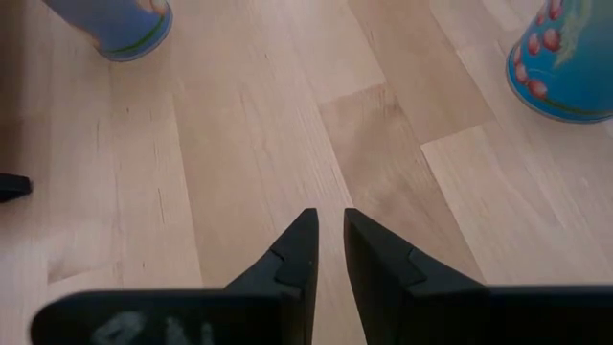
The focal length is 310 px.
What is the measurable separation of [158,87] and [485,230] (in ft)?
0.75

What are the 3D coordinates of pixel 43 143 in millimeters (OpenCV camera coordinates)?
(-191, -21, 223)

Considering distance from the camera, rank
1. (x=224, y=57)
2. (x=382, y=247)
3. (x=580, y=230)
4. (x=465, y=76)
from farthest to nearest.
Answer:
1. (x=224, y=57)
2. (x=465, y=76)
3. (x=580, y=230)
4. (x=382, y=247)

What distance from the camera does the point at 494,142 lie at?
174mm

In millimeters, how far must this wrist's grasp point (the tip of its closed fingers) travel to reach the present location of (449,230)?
83

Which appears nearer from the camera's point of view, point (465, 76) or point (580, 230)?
point (580, 230)

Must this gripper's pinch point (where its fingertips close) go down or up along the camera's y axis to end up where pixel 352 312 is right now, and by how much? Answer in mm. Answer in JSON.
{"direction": "down", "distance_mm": 52}

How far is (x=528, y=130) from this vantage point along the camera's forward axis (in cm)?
17.3

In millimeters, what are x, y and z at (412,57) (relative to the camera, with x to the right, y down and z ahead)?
(69, -75, 201)

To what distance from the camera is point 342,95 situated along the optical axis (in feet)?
0.65

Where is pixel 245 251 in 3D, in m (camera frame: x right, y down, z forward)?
(-0.034, 0.044, 0.173)

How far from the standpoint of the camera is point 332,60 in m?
0.21

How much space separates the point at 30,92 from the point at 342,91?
245mm

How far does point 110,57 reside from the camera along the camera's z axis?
9.36 inches

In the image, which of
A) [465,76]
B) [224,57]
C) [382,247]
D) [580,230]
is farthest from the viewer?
[224,57]

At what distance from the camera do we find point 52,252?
19.1cm

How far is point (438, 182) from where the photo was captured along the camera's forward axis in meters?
0.17

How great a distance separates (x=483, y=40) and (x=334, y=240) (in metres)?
0.16

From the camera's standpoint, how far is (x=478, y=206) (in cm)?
16.3

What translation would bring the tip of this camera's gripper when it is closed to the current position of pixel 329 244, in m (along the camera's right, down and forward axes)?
(0.001, 0.021, 0.058)

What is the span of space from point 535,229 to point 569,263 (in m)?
0.02

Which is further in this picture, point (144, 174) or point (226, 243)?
point (144, 174)

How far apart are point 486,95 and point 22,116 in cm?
32.8

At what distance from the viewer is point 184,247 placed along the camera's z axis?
179mm

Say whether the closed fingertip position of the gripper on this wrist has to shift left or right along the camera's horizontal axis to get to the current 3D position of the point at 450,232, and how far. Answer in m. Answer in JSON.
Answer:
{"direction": "right", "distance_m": 0.064}

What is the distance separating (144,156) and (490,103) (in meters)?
0.22
